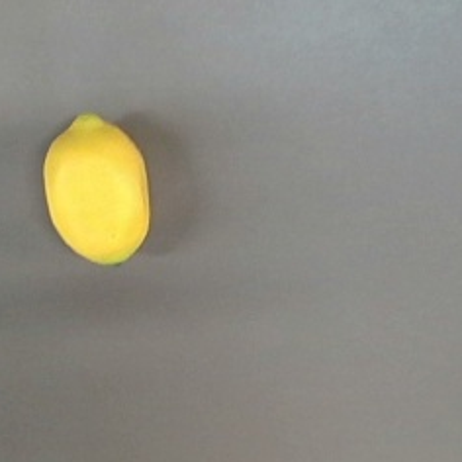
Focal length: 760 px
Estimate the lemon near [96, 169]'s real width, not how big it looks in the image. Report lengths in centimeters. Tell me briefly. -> Side to side, the width of the lemon near [96, 169] is about 5.9 centimeters.
